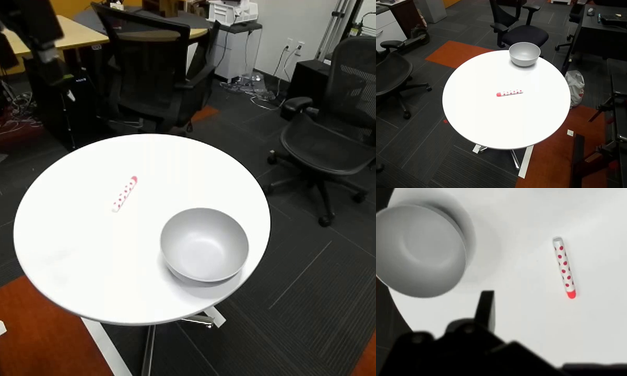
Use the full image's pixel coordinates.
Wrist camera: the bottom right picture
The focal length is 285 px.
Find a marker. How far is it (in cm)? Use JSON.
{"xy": [563, 267], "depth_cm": 53.3}
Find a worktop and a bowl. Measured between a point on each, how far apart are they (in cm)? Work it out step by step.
Worktop: pixel (623, 218), depth ≈ 49.3 cm
Bowl: pixel (416, 249), depth ≈ 53.8 cm
Offset across the image ≈ 37.8 cm
Depth offset = 53.8 - 49.3 = 4.5 cm
Straight-line distance = √(offset across the image² + depth offset²) = √(37.8² + 4.5²) = 38.1 cm
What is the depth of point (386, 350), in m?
1.61
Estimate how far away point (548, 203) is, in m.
0.49
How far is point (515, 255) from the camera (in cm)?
53.9
